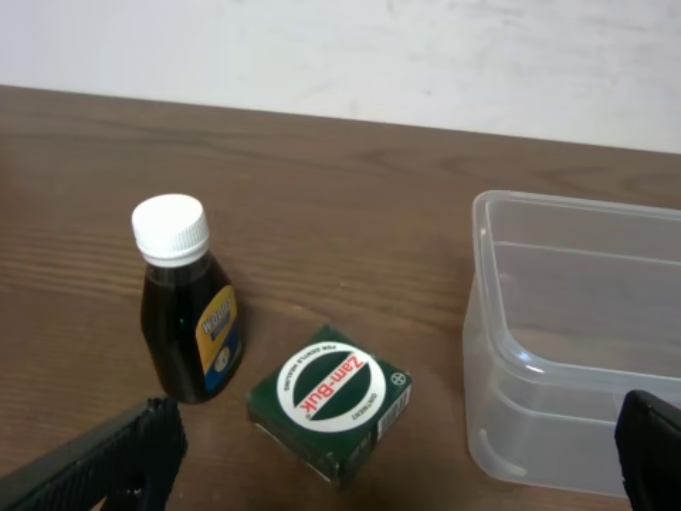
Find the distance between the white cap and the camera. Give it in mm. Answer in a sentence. It's about 206 mm away.
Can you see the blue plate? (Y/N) N
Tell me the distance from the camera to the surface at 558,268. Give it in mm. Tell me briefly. 292 mm from the camera.
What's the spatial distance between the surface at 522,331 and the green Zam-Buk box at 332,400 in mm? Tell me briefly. Roughly 151 mm in a straight line.
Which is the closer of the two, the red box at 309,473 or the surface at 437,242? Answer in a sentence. I'd need a view that shows the red box, and this one doesn't.
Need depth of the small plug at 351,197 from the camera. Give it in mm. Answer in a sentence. I don't see any small plug in this image.
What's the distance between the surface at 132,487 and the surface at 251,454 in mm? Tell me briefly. Roughly 164 mm.
